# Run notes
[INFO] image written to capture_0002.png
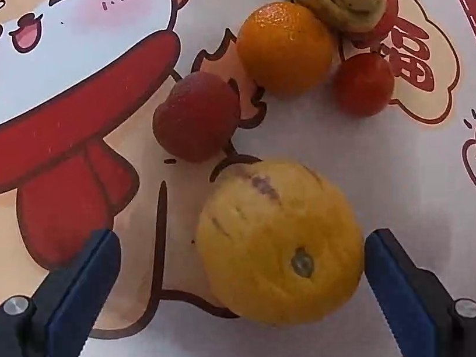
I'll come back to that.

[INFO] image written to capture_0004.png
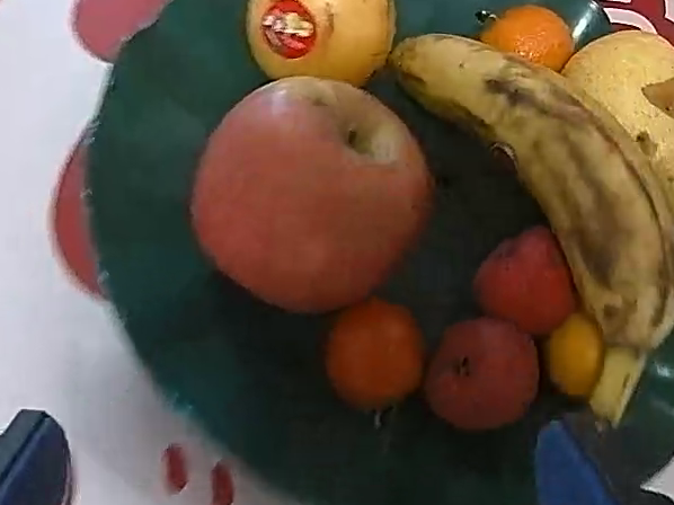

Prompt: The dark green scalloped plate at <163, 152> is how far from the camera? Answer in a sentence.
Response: The depth of the dark green scalloped plate at <163, 152> is 9 in.

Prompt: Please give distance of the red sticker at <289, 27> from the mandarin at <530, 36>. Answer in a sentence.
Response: In the real scene, the red sticker at <289, 27> and the mandarin at <530, 36> are separated by 4 in, point to point.

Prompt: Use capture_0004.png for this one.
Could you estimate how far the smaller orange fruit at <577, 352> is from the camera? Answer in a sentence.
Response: The distance between the lens and the smaller orange fruit at <577, 352> is 8 in.

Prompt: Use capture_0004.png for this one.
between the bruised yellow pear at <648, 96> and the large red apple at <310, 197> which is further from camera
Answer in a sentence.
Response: Of the bruised yellow pear at <648, 96> and the large red apple at <310, 197>, the more distant from the viewpoint is the bruised yellow pear.

